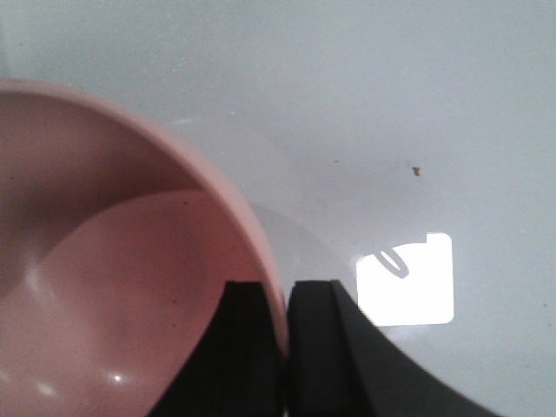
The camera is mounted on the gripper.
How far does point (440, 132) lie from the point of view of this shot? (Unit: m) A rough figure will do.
0.18 m.
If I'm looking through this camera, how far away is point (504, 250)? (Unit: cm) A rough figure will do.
18 cm.
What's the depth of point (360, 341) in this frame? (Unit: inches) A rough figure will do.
3 in.
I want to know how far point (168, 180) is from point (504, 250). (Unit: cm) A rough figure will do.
14 cm.
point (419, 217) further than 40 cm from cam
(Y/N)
N.
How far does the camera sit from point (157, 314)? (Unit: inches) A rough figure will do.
7 in.
